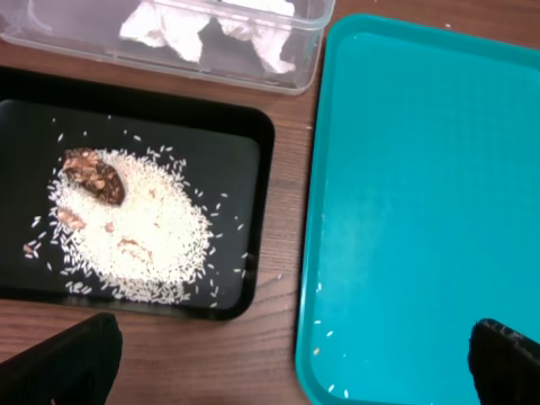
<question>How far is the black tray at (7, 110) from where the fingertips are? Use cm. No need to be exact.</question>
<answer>roughly 37 centimetres</answer>
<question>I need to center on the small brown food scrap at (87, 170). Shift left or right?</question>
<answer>Left, no doubt.</answer>
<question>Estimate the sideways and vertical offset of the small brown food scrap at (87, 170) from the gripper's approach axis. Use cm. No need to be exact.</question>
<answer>Shift 18 centimetres left and 4 centimetres down.</answer>
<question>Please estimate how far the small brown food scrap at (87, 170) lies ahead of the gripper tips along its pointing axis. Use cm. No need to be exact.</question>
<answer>Looks like 21 centimetres.</answer>
